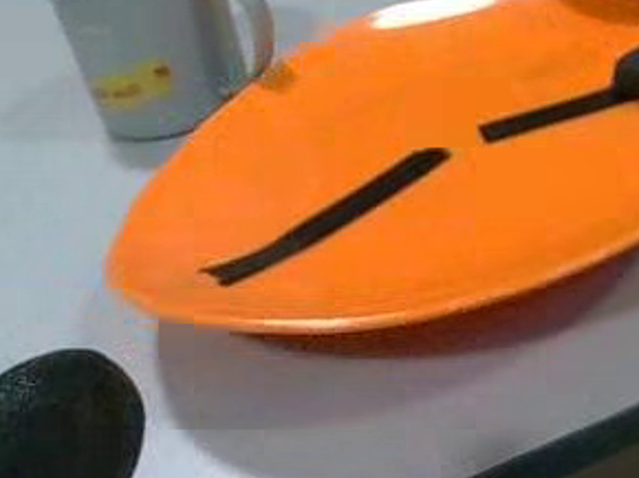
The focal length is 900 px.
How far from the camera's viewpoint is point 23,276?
0.37 meters

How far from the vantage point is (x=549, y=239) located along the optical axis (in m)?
0.28

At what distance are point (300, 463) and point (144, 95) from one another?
222 millimetres

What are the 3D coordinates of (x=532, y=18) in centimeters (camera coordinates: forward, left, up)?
(39.7, -9.2, 9.4)

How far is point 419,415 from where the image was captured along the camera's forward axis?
10.16 inches

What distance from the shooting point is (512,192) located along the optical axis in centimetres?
31.1

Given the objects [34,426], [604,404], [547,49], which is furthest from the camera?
[547,49]

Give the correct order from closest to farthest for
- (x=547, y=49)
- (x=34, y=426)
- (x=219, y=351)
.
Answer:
(x=34, y=426) < (x=219, y=351) < (x=547, y=49)

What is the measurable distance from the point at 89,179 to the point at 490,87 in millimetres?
187

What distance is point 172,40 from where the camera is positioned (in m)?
0.41

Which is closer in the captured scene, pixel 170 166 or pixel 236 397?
pixel 236 397

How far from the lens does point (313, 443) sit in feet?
0.85

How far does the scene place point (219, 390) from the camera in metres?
0.29

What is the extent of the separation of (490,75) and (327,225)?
108 millimetres

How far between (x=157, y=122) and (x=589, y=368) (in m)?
0.25

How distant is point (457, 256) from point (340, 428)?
0.07m

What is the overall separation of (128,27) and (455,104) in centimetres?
14.5

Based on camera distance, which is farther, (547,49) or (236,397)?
(547,49)

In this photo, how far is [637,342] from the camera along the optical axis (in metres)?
0.26

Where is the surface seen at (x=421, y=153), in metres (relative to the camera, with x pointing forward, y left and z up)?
(0.347, -0.039, 0.032)

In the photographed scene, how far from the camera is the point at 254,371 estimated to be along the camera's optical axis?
0.29 meters

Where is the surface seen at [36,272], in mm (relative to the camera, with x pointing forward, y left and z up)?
(371, 115, -14)
